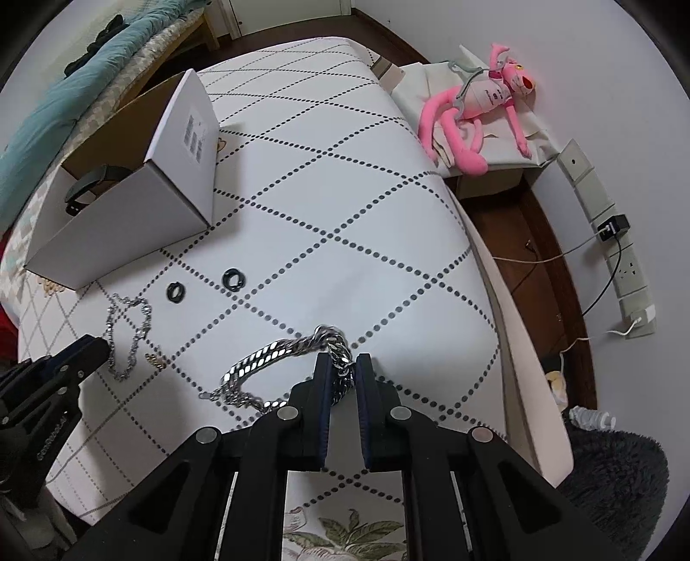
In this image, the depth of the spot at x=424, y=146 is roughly 46.6 centimeters.
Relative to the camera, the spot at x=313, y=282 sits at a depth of 14.3 centimeters.
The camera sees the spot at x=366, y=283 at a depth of 14.1 centimeters.
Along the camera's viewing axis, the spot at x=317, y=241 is 15.0 centimeters out.
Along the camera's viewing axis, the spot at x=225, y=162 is 17.6 centimeters out.
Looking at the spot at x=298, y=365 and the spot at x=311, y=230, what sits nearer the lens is the spot at x=298, y=365.
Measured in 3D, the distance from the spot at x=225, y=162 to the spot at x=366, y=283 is 14.6 centimeters.
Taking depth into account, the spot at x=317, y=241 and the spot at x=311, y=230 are 0.9 centimeters apart.
